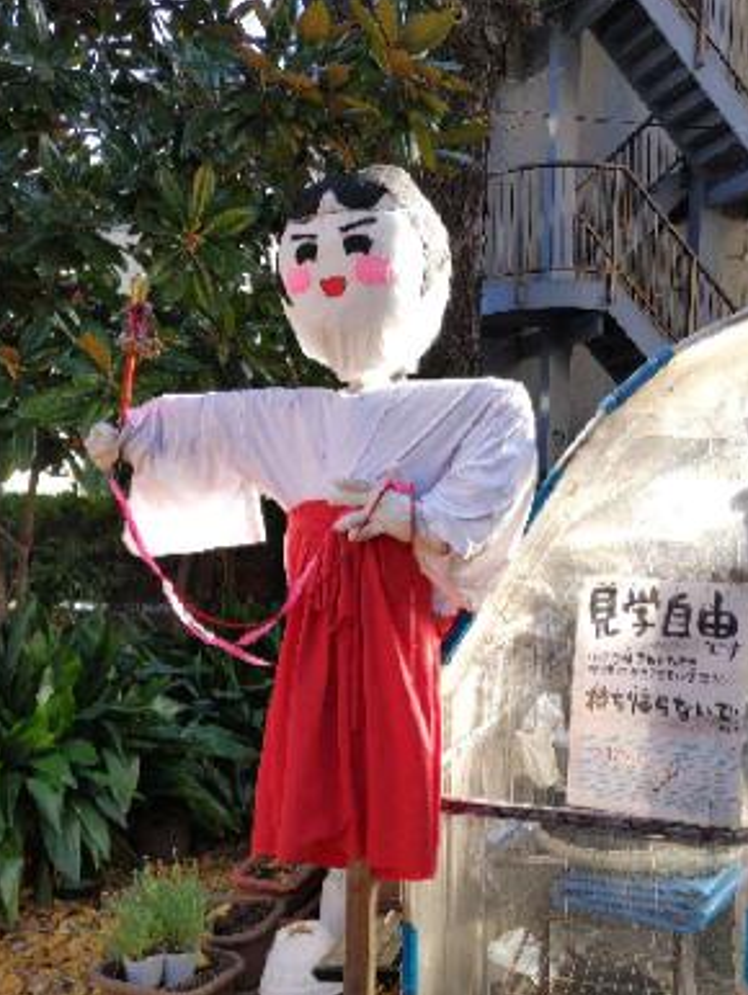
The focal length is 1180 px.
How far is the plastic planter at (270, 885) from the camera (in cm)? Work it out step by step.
Endpoints: (230, 878), (320, 891)
Physical size: about 30.6 cm
Size in pixels = sqrt((320 - 230)^2 + (891 - 878)^2) = 91 px
Depth = focal length * physical size / size in pixels = 1180 * 30.6 / 91 = 396.8 cm
